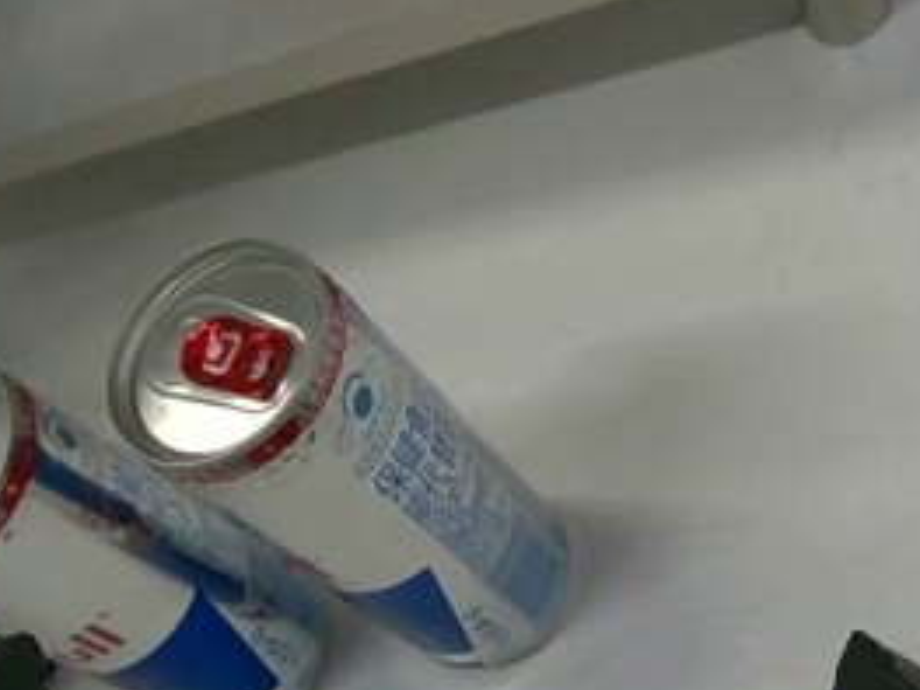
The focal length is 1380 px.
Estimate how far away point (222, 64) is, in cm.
41.1
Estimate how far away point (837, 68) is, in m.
0.40
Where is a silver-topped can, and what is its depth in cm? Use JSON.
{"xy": [264, 394], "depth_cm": 26.2}
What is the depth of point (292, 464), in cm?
26.5
